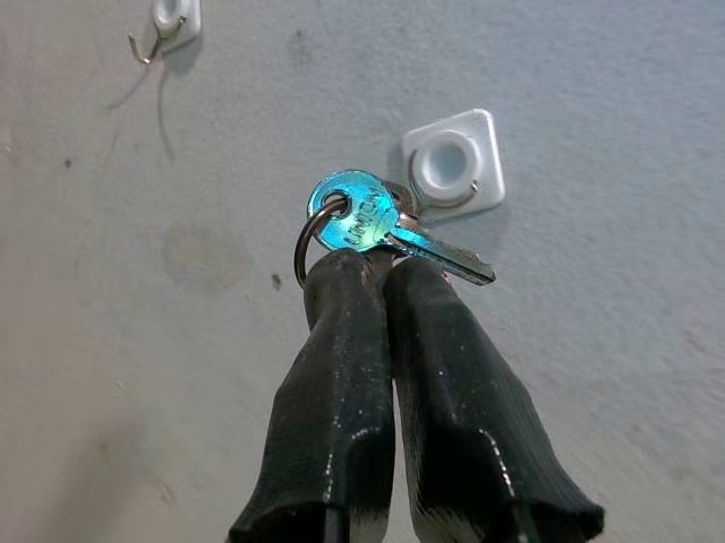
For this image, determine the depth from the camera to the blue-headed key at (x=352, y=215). That's 0.107 meters.
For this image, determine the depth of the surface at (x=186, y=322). That's 0.305 meters.
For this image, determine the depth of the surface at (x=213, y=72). That's 0.281 meters.
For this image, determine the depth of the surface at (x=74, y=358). That's 0.382 meters.
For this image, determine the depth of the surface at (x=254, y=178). That's 0.267 meters.
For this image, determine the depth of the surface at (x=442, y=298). That's 0.079 meters.
